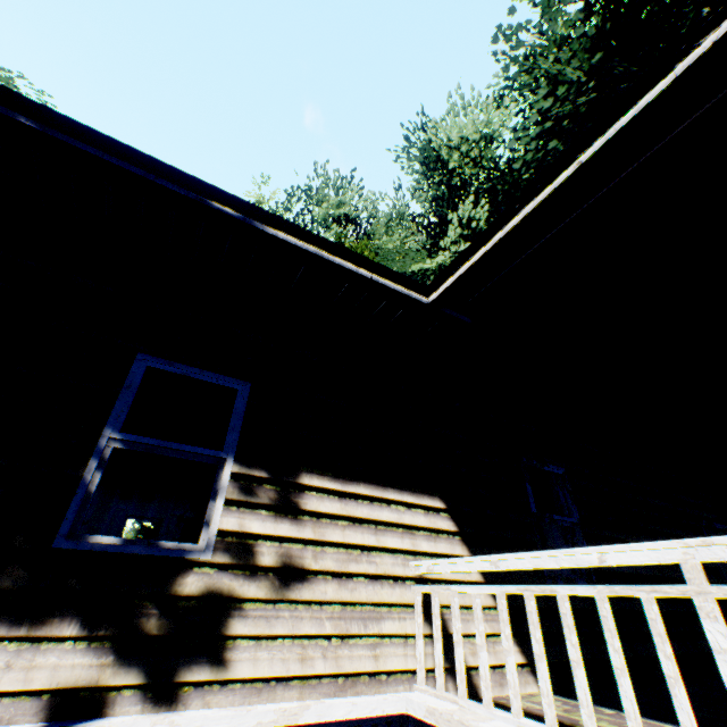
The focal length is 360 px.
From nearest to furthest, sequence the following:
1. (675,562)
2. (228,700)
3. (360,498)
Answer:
(675,562) → (228,700) → (360,498)

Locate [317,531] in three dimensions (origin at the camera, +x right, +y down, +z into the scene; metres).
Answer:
(-0.43, 1.56, 3.39)

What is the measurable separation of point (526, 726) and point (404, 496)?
78.8 inches

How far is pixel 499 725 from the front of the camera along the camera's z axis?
2398 mm

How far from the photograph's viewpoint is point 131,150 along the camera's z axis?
8.76 feet

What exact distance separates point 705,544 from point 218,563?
10.3ft

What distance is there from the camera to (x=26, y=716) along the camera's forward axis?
2.10 meters

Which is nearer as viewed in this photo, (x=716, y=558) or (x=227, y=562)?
(x=716, y=558)

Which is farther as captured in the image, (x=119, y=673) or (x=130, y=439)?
(x=130, y=439)

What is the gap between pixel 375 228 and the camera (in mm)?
19016

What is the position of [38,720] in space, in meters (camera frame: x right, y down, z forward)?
(-1.89, 2.07, 2.11)

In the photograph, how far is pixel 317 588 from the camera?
10.4 feet

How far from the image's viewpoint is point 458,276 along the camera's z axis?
3467mm

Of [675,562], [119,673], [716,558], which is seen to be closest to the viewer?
[716,558]

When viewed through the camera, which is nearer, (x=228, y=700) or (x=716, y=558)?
(x=716, y=558)

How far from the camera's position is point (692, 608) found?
5.73 metres

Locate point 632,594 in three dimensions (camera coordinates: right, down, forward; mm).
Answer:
(1504, 1294, 2035)

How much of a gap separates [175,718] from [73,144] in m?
3.90

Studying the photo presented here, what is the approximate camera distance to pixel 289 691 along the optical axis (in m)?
2.75

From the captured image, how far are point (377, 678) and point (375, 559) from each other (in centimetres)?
89

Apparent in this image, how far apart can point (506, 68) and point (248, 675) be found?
15.9m

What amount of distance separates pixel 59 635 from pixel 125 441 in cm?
128

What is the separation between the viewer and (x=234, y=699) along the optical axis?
2.57 meters
